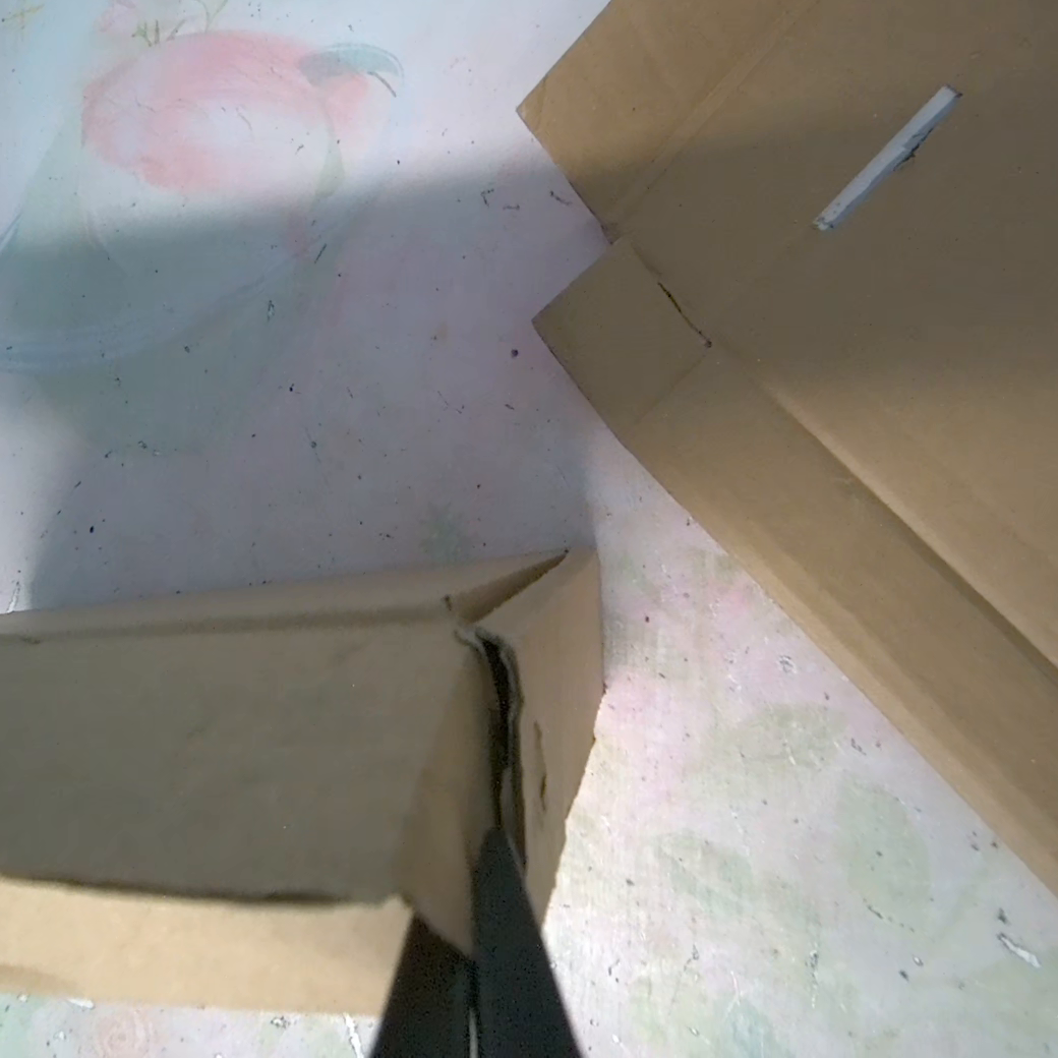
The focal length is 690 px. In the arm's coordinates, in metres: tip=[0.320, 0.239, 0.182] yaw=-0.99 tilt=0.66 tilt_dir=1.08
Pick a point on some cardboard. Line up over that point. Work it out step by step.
Cardboard: at (1034, 415)
Where the gripper would land: (621, 669)
Error right in the image ≈ 0.130 m
Error up in the image ≈ 0.080 m
Image right, in the arm's axes = (cos(yaw), sin(yaw)) = (cos(-0.99), sin(-0.99)) = (0.549, -0.836)
Image up, in the arm's axes = (-sin(yaw), cos(yaw)) = (0.836, 0.549)
Move = error right * image right + error up * image up = 0.130 * (0.549, -0.836) + 0.080 * (0.836, 0.549) = (0.138, -0.065) m
New position = tip + move = (0.320, 0.239) + (0.138, -0.065) = (0.458, 0.174) m
Distance to move = sqrt(0.138^2 + (-0.065)^2) = 0.153 m
Lined up before the move (within 0.02 m)? 0.153 >= 0.02, so no
